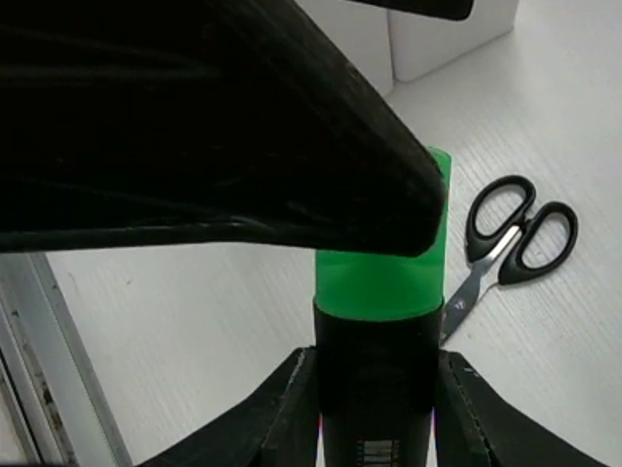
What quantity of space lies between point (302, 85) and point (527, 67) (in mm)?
371

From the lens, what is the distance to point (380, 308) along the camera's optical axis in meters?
0.124

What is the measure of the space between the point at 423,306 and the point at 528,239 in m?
0.257

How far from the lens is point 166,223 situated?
0.293 feet

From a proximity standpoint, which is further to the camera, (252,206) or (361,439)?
(361,439)

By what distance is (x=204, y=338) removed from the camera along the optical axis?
1.251 feet

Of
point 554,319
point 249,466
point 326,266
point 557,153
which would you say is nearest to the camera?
point 249,466

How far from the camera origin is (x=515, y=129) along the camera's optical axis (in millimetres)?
391

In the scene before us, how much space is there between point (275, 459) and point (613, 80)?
0.387m

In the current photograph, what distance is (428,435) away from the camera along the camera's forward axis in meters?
0.088

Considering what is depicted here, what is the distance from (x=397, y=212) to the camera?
85mm

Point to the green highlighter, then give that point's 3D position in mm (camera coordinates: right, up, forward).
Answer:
[378,424], at (15, -43, 139)

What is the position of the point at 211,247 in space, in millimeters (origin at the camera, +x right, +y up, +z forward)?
(-61, -9, 401)

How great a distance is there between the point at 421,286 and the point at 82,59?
2.93 inches

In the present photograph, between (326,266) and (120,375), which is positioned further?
(120,375)

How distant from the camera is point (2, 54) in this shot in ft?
0.249

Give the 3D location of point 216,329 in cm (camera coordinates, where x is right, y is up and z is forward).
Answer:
(-5.6, -5.8, 38.2)

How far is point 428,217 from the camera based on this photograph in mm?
87
